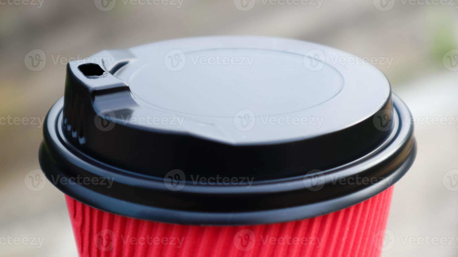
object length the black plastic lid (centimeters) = 9
